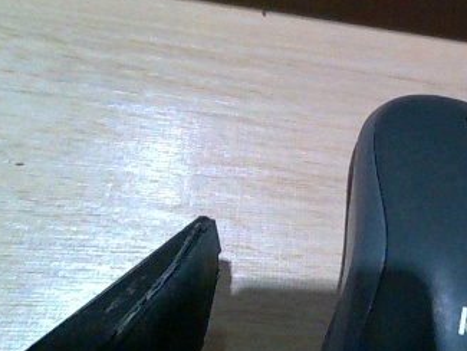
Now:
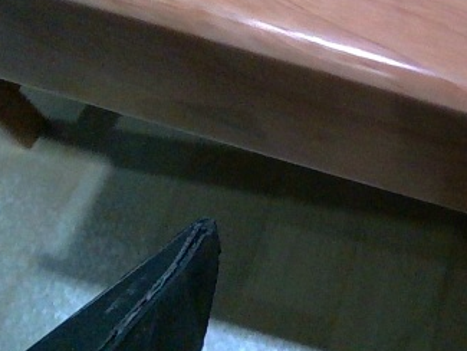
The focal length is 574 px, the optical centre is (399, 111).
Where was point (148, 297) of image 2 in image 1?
on the gripper
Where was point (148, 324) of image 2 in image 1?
on the gripper
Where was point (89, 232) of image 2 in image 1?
out of view
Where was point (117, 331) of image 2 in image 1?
on the gripper
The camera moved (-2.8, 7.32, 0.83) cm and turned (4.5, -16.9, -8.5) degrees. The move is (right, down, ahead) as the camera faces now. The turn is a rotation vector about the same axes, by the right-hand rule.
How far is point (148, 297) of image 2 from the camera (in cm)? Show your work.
Match in image 1: it moves with the camera, so can't triangulate
Depth ≈ 7.9 cm
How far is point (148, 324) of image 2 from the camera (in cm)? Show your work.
Match in image 1: it moves with the camera, so can't triangulate
Depth ≈ 7.7 cm
